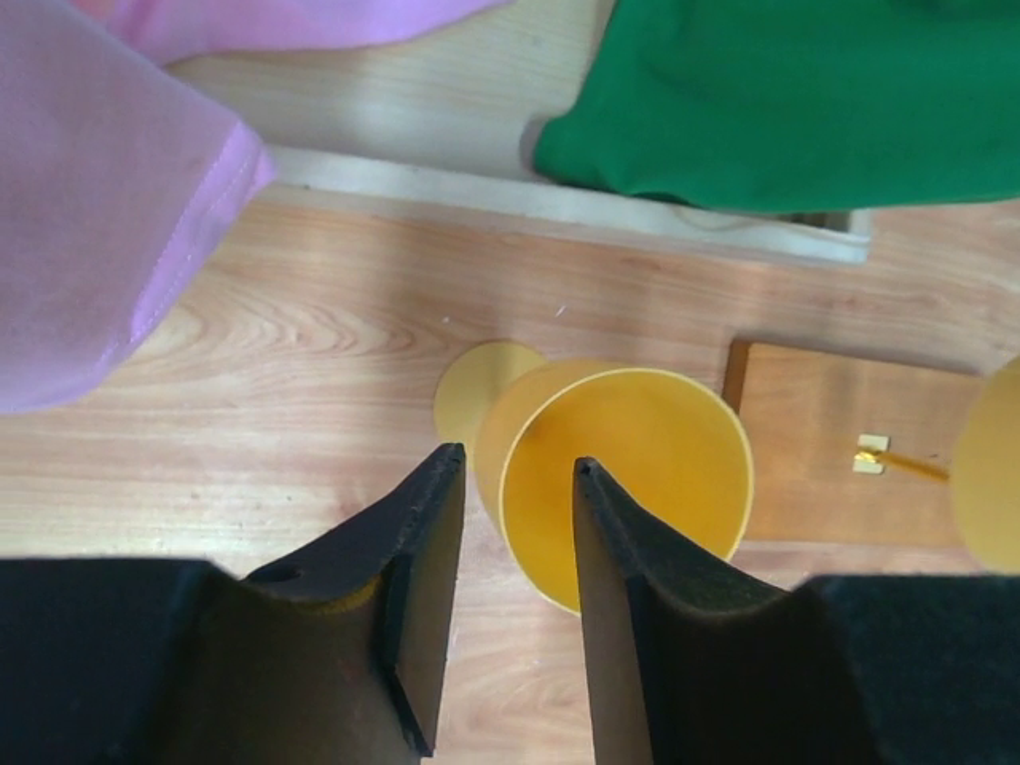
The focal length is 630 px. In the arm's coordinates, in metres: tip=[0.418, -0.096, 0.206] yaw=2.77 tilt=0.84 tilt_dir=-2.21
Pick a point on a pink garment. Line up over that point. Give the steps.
Pink garment: pixel (171, 31)
Going straight down, the gripper lands at: (422, 396)
Offset right in the picture ~ -0.115 m
Offset up in the picture ~ 0.165 m
Picture right, in the arm's axes = (cos(yaw), sin(yaw)) = (cos(2.77), sin(2.77)) = (-0.932, 0.363)
Picture up, in the arm's axes = (-sin(yaw), cos(yaw)) = (-0.363, -0.932)
Move = offset right * picture right + offset up * picture up = -0.115 * (-0.932, 0.363) + 0.165 * (-0.363, -0.932) = (0.047, -0.196) m
Target = tip + move = (0.418, -0.096) + (0.047, -0.196) = (0.465, -0.292) m
Length of the move = sqrt(0.047**2 + (-0.196)**2) = 0.202 m
Lined up already (within 0.02 m)? 0.202 >= 0.02, so no
